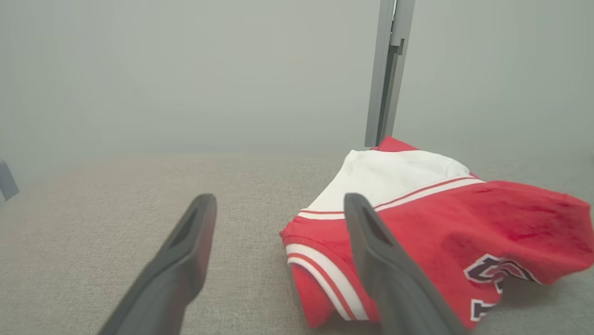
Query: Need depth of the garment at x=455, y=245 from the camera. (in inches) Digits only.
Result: 7.8
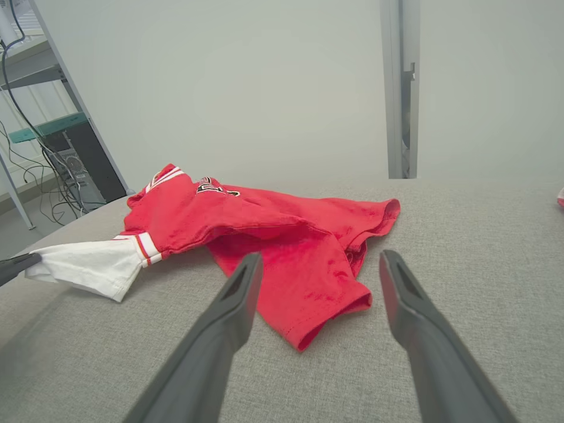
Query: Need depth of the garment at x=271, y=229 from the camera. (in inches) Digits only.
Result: 11.6
